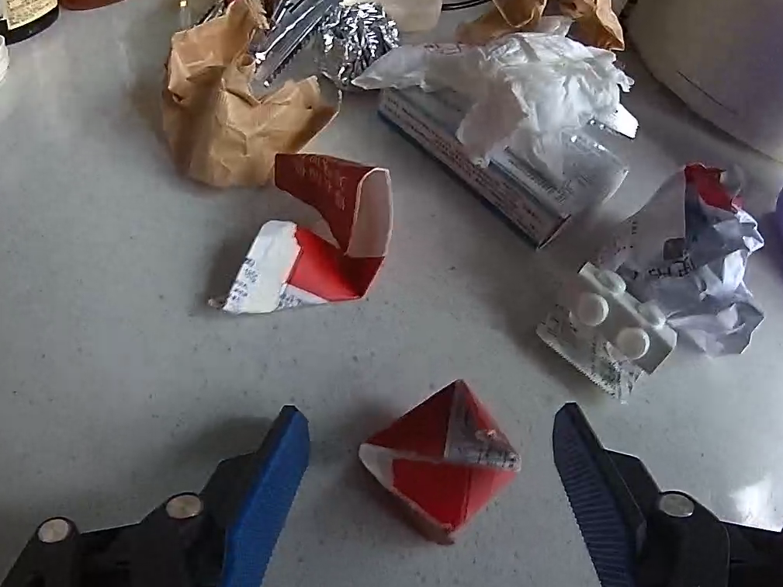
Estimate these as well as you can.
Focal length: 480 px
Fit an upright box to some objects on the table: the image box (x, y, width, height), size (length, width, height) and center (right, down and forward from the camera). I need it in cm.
1. red white paper scrap: [359, 380, 162, 162], [3.3, 3.1, 1.5], [1.3, 4.5, 12.1] cm
2. red white paper scrap: [210, 154, 182, 160], [5.8, 4.6, 3.5], [-2.4, -2.1, 14.9] cm

